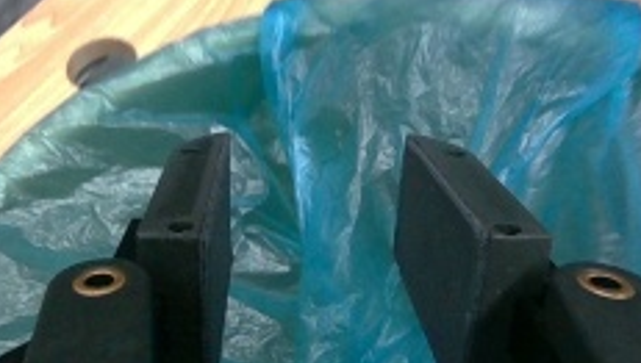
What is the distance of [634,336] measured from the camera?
0.065 metres

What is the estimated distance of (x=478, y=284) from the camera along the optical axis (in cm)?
7.8

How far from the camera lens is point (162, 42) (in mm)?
414

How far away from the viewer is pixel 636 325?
68mm

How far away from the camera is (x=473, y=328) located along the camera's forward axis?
8.0 cm

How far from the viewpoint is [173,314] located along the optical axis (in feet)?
0.246

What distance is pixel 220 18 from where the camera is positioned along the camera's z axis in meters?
0.427

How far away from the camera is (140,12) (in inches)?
16.97

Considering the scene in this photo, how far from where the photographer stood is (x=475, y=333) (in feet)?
0.264
